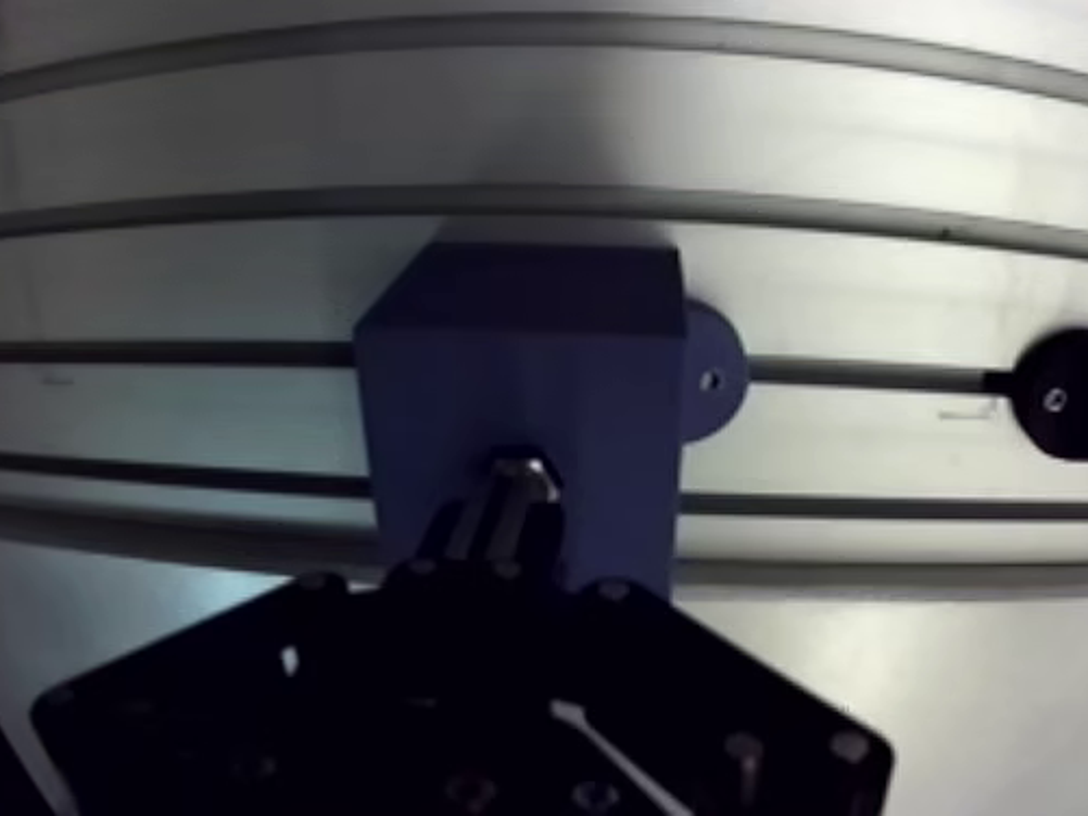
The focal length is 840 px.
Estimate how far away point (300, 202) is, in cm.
23.3
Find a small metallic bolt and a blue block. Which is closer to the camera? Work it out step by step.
Small metallic bolt: pixel (850, 741), depth ≈ 9.7 cm
Blue block: pixel (520, 339), depth ≈ 17.6 cm
Depths: 9.7 < 17.6
Closer: small metallic bolt
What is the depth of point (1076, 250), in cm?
24.0
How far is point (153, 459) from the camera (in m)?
0.269
